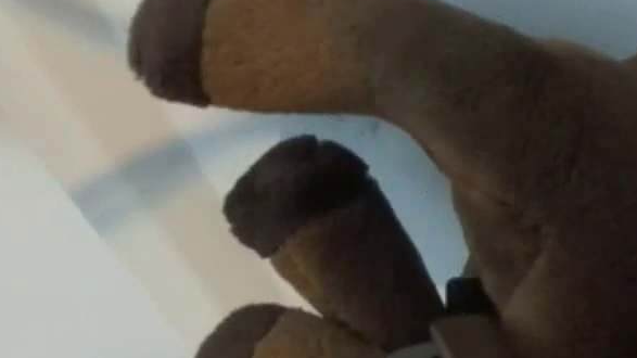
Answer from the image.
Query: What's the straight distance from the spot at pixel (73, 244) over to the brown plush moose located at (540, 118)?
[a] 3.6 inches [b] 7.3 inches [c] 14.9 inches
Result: [c]
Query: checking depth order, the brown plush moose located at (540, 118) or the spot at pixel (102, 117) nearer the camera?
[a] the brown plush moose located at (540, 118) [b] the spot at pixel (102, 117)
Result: [a]
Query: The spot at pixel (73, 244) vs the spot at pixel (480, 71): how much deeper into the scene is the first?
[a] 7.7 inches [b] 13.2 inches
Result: [b]
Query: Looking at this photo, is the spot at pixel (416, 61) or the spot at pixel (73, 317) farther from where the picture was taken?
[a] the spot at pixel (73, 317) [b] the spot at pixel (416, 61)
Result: [a]
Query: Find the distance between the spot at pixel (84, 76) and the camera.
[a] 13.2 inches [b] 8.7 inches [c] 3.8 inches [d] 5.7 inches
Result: [b]
